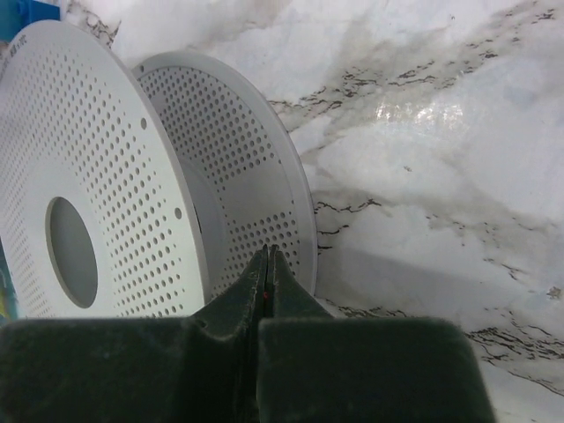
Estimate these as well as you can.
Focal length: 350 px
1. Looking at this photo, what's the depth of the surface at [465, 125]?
Roughly 11.3 cm.
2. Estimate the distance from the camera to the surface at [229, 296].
Roughly 9.5 cm.
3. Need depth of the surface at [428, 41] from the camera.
Roughly 11.5 cm.
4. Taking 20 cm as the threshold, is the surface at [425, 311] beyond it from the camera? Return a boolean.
False
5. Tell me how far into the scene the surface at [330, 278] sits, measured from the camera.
Roughly 15.5 cm.
